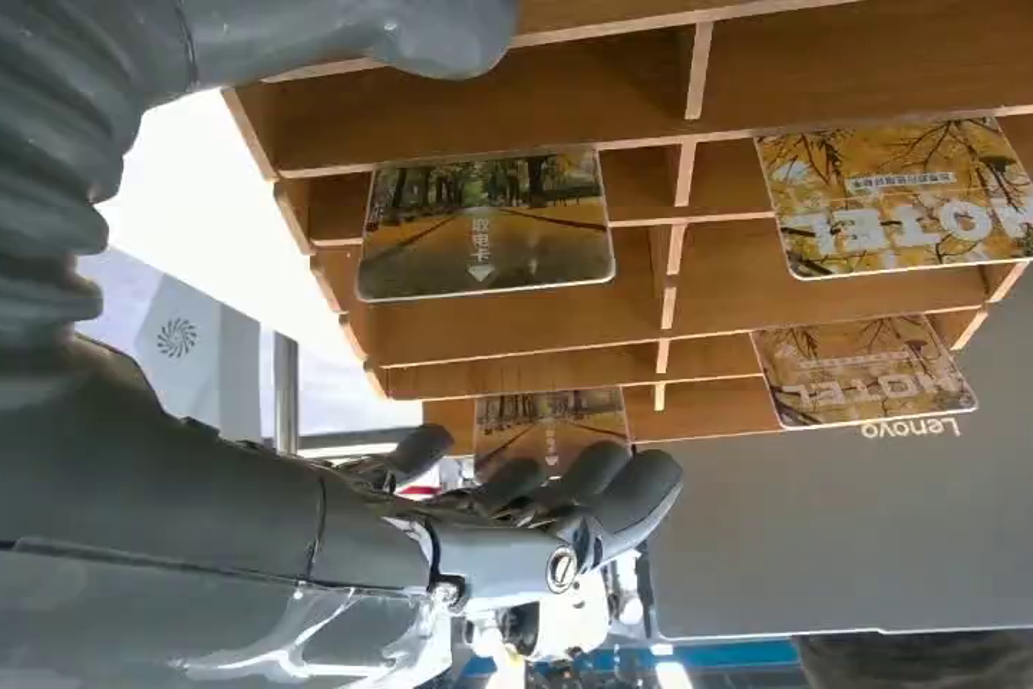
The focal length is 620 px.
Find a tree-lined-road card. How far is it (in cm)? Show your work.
Position in the image: (858, 372)
Edge pixels: (766, 381), (953, 362)
Span in the image = sqrt((953 - 766)^2 + (381 - 362)^2) = 188 px
Actual span: about 5.5 cm
Depth = focal length * actual span / span in the image = 620 * 5.5 / 188 = 18.1 cm
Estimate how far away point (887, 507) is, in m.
0.40
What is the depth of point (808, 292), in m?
0.20
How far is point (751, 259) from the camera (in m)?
0.21
